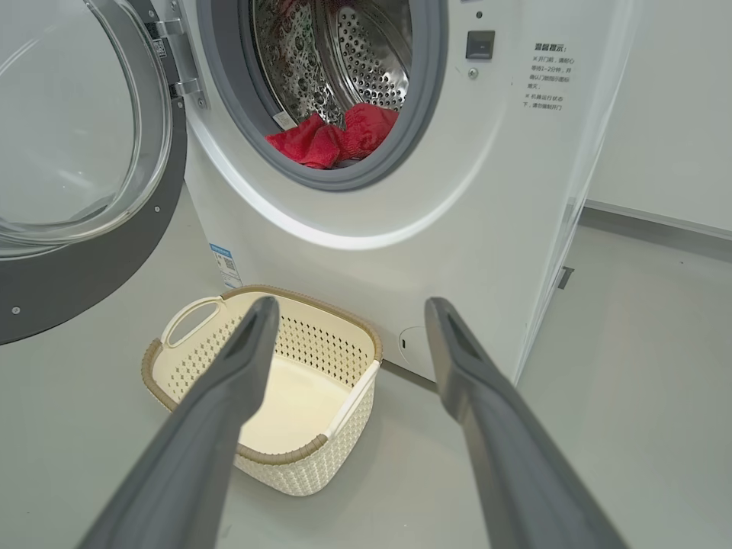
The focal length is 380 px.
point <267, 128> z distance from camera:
0.542 m.
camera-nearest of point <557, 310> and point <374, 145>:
Point <374, 145>.
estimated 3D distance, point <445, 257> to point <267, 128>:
0.316 m.
